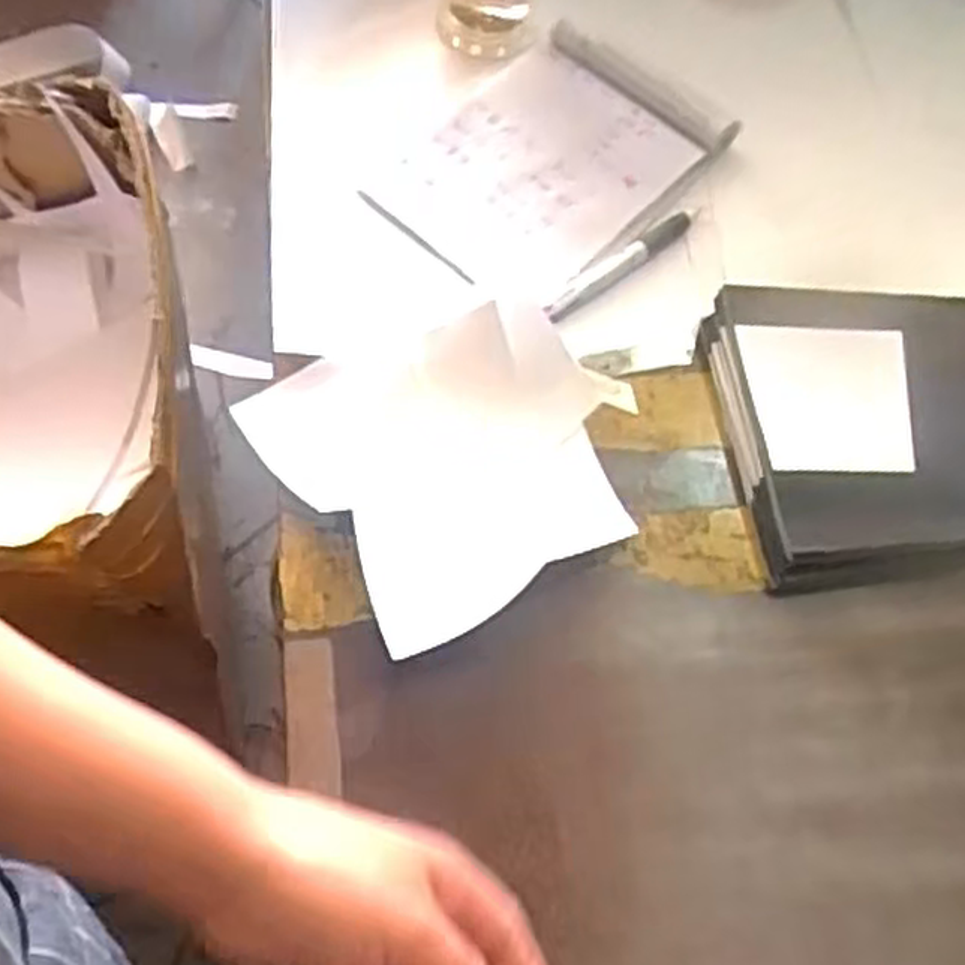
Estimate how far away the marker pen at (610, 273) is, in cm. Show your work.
Edges: (546, 314), (695, 215)
True size across the line of sight ≈ 11.0 cm
Size in pixels = sqrt((695 - 546)^2 + (314 - 215)^2) = 179 px
Focal length ≈ 1060 px
Depth = focal length * true size / size in pixels = 1060 * 11.0 / 179 = 65.1 cm
